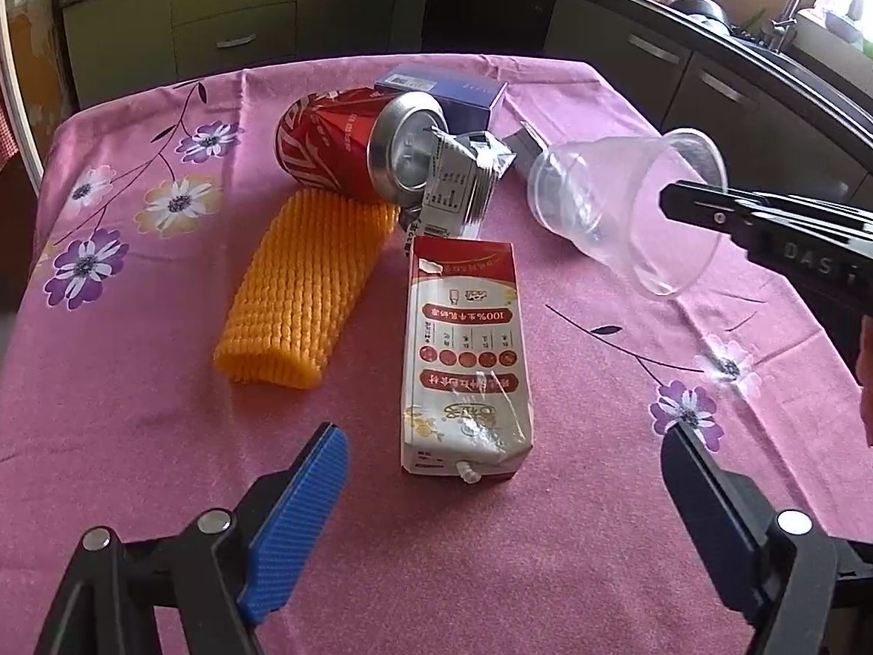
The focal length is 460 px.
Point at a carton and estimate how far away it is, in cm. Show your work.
Pixel: (463, 392)
Edge pixels: (404, 359), (524, 359)
Size in the image = 524 - 404 = 120 px
True size ~ 5.1 cm
Depth = focal length * true size / size in the image = 460 * 5.1 / 120 = 19.6 cm
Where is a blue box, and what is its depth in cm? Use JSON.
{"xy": [468, 101], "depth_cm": 25.6}
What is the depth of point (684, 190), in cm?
19.0
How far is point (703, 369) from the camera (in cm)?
26.2
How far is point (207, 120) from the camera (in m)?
0.331
